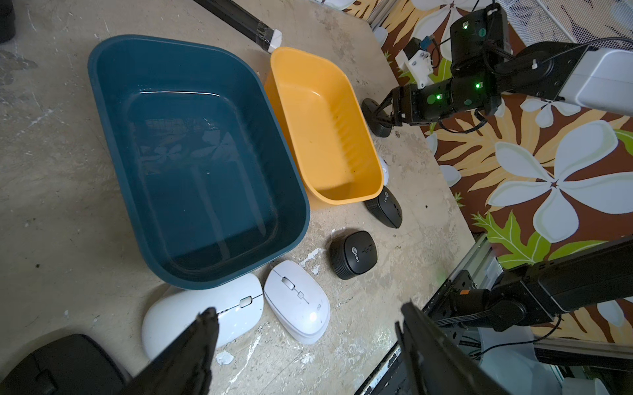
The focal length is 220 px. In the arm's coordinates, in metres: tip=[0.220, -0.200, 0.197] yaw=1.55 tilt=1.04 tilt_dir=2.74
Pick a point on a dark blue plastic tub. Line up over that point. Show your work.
Dark blue plastic tub: pixel (212, 187)
Going straight down, the gripper lands at: (227, 314)
Gap right in the picture ≈ -0.035 m
Gap up in the picture ≈ 0.130 m
Picture right, in the arm's axes = (cos(yaw), sin(yaw)) = (cos(1.55), sin(1.55)) = (0.021, 1.000)
Picture up, in the arm's axes = (-sin(yaw), cos(yaw)) = (-1.000, 0.021)
Move = gap right × picture right + gap up × picture up = -0.035 × (0.021, 1.000) + 0.130 × (-1.000, 0.021) = (-0.131, -0.032) m
Goal = tip + move = (0.220, -0.200) + (-0.131, -0.032) = (0.089, -0.232) m
Length of the move = √((-0.131)² + (-0.032)²) = 0.135 m
Lined up to begin with (within 0.02 m)? 0.135 ≥ 0.02, so no
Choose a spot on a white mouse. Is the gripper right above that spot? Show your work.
White mouse: pixel (295, 295)
Going straight down, the gripper lands at: (227, 314)
Gap right in the picture ≈ 0.075 m
Gap up in the picture ≈ 0.018 m
Picture right, in the arm's axes = (cos(yaw), sin(yaw)) = (cos(1.55), sin(1.55)) = (0.021, 1.000)
Picture up, in the arm's axes = (-sin(yaw), cos(yaw)) = (-1.000, 0.021)
Move = gap right × picture right + gap up × picture up = 0.075 × (0.021, 1.000) + 0.018 × (-1.000, 0.021) = (-0.016, 0.075) m
Goal = tip + move = (0.220, -0.200) + (-0.016, 0.075) = (0.204, -0.125) m
Length of the move = √((-0.016)² + 0.075²) = 0.077 m
Lined up (within 0.02 m)? 0.077 ≥ 0.02, so no
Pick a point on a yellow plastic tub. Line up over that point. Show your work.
Yellow plastic tub: pixel (308, 87)
Going straight down, the gripper lands at: (227, 314)
Gap right in the picture ≈ 0.087 m
Gap up in the picture ≈ 0.352 m
Picture right, in the arm's axes = (cos(yaw), sin(yaw)) = (cos(1.55), sin(1.55)) = (0.021, 1.000)
Picture up, in the arm's axes = (-sin(yaw), cos(yaw)) = (-1.000, 0.021)
Move = gap right × picture right + gap up × picture up = 0.087 × (0.021, 1.000) + 0.352 × (-1.000, 0.021) = (-0.350, 0.094) m
Goal = tip + move = (0.220, -0.200) + (-0.350, 0.094) = (-0.130, -0.106) m
Length of the move = √((-0.350)² + 0.094²) = 0.362 m
Lined up to begin with (within 0.02 m)? 0.362 ≥ 0.02, so no
